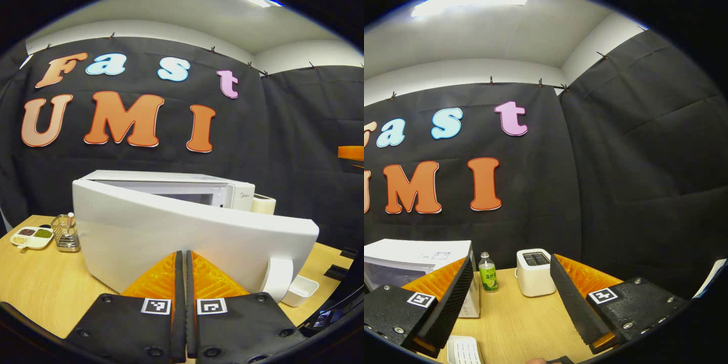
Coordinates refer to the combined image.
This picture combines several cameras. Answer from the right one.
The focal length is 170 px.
**Question:** Distance from camera to the microwave at pixel 410,262: does it exceed 0.1 meters? (yes/no)
**Answer:** yes

**Question:** Which is farther out, the white toaster at pixel 535,273 or the surface at 601,287?
**Answer:** the white toaster at pixel 535,273

**Question:** I'd like to know the distance between the surface at 601,287 and the microwave at pixel 410,262.
**Answer:** about 0.433 meters

